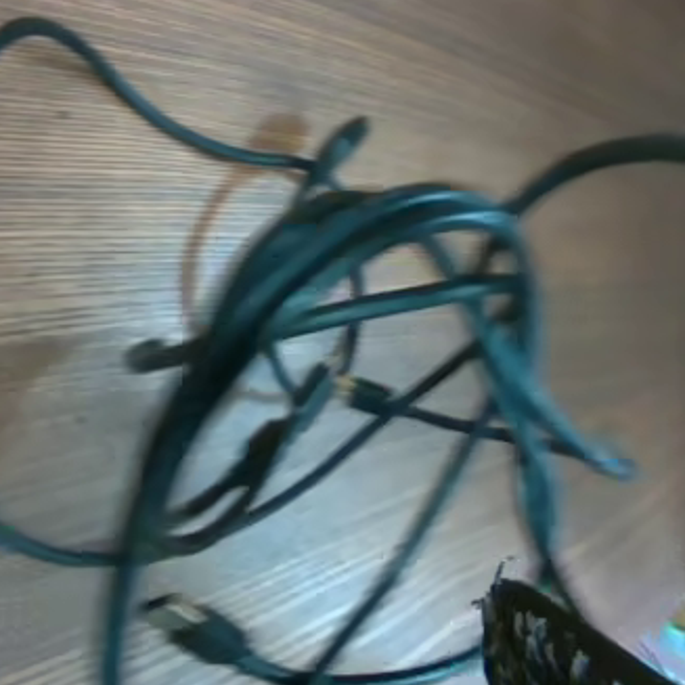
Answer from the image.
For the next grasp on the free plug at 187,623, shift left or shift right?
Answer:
left
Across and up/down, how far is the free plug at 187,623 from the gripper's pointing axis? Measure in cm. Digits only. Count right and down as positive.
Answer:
(-2.8, 16.7)
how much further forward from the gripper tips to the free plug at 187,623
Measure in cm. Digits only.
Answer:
15.5
